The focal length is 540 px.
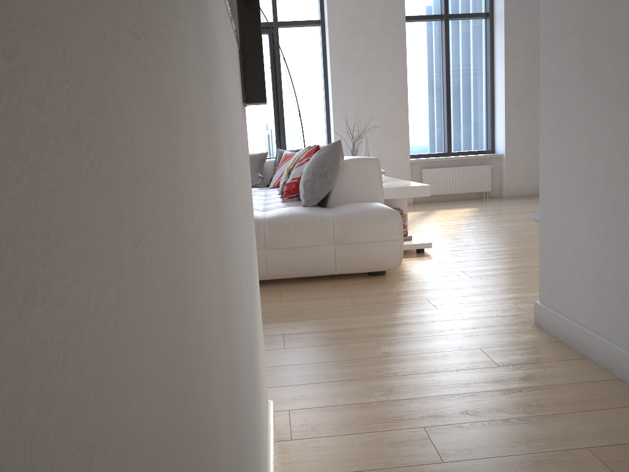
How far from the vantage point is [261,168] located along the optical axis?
19.9 ft

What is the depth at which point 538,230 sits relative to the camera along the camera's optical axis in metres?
4.67

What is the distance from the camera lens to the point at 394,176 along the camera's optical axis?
725cm

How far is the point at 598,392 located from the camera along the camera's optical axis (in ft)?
5.53

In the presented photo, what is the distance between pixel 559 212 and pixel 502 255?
5.62 feet

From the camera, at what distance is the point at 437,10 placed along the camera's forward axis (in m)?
7.43

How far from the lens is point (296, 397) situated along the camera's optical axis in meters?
1.77

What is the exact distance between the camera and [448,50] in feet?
24.3

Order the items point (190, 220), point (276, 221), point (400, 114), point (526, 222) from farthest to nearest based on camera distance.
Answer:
point (400, 114), point (526, 222), point (276, 221), point (190, 220)

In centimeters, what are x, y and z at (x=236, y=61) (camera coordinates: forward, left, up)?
(110, 16, 35)

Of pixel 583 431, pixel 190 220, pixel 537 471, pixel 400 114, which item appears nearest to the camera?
pixel 190 220

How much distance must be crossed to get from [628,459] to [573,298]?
81 centimetres

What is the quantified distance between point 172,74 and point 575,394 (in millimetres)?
1727

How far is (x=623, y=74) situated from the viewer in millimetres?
1675

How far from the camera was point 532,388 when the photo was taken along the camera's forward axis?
174 centimetres

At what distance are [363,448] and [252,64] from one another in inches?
40.4

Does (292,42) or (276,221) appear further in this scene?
(292,42)

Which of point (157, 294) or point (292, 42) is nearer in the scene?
point (157, 294)

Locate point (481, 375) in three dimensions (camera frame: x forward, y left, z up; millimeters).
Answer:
(1856, -570, -476)

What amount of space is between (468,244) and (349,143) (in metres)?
3.26

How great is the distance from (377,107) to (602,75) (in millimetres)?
5440

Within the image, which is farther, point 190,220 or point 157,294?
point 190,220

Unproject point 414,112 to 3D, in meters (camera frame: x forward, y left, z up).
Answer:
(7.61, -1.40, 1.72)
